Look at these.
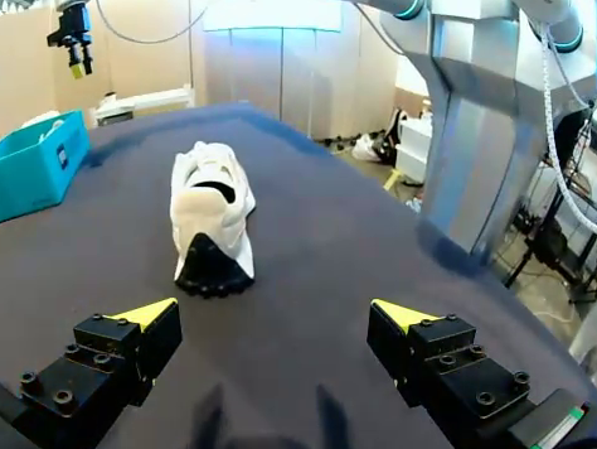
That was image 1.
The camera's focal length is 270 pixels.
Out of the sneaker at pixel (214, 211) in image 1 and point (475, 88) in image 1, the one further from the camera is point (475, 88) in image 1.
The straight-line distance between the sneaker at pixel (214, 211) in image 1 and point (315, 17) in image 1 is 1999 mm.
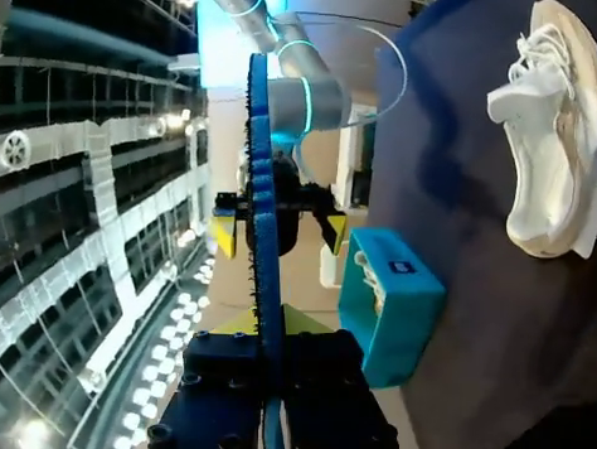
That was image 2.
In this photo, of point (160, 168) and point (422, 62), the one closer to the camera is point (422, 62).
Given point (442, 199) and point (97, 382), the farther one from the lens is point (97, 382).
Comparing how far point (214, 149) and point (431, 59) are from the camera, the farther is point (214, 149).
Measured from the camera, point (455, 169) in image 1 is 618 mm away.
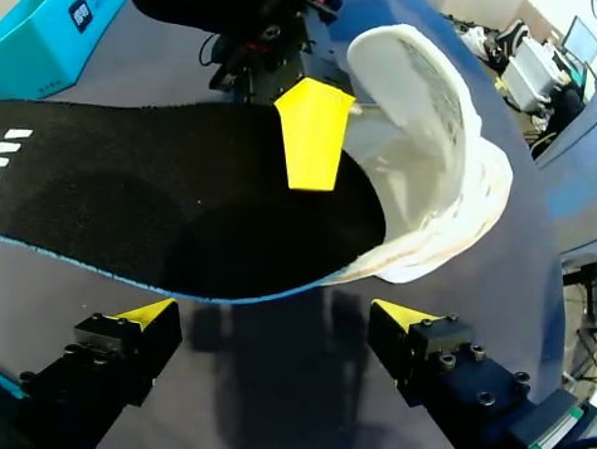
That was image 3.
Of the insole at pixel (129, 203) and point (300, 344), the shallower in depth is the insole at pixel (129, 203).
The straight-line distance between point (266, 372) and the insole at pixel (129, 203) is 162 mm.
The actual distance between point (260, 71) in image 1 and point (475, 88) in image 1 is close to 2058 mm.
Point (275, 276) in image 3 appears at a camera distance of 94 mm.
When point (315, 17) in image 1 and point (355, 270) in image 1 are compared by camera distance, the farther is point (315, 17) in image 1.
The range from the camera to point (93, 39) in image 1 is 1382 mm.
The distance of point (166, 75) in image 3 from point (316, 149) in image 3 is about 265 mm.
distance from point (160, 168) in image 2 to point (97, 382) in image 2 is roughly 5412 mm
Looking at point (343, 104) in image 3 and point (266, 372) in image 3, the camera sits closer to point (343, 104) in image 3.
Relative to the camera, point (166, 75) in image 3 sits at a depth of 248 mm.
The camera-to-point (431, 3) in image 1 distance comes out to 380 mm.
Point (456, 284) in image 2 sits 437 mm from the camera.
